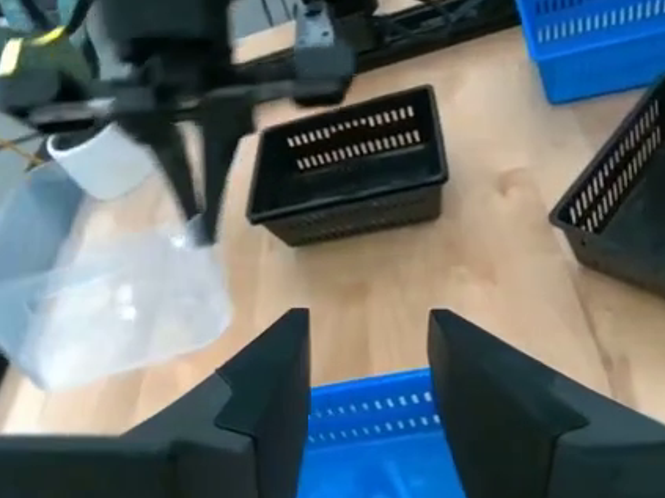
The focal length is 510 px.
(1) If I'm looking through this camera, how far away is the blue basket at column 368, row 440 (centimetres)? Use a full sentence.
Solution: In this image, the depth of the blue basket at column 368, row 440 is roughly 31.2 centimeters.
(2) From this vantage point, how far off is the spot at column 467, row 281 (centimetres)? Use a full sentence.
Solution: From where the picture was taken, the spot at column 467, row 281 is about 36.9 centimeters away.
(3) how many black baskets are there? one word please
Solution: two
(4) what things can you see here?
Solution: black and blue baskets, a clear plastic container, a white pot, robot grippers
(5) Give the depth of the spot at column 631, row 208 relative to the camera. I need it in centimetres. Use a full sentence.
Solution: Seen from the camera, the spot at column 631, row 208 lies at a depth of 36.1 centimeters.
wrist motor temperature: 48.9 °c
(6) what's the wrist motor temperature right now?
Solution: the wrist motor is at 48.9 °c.
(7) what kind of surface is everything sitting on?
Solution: it's a light wooden tabletop.
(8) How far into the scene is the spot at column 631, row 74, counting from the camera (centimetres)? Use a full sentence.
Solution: The depth of the spot at column 631, row 74 is 41.5 centimeters.
